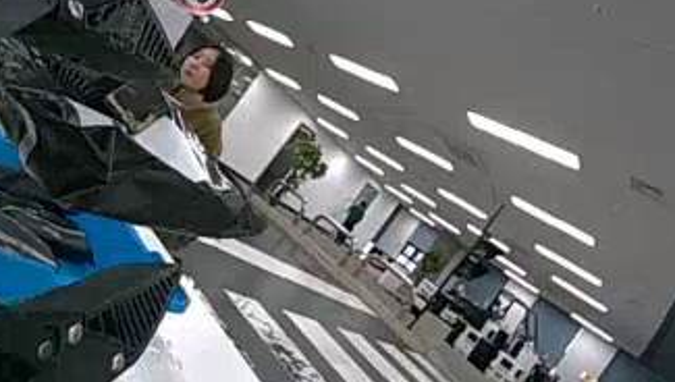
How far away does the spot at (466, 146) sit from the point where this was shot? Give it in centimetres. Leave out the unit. 585.9
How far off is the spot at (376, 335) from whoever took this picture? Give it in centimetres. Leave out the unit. 564.5
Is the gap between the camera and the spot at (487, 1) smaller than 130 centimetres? no
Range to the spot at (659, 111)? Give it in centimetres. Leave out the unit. 284.6
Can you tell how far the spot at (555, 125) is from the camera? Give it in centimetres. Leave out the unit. 390.9
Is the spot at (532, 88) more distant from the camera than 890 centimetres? no
